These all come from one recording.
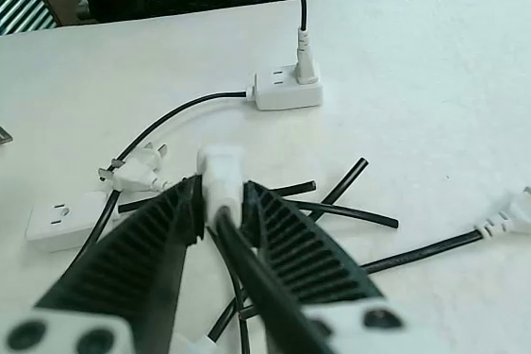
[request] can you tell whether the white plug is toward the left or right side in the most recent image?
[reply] left
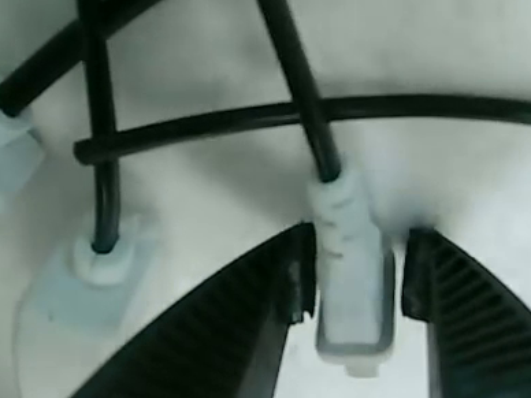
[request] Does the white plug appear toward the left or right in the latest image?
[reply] right
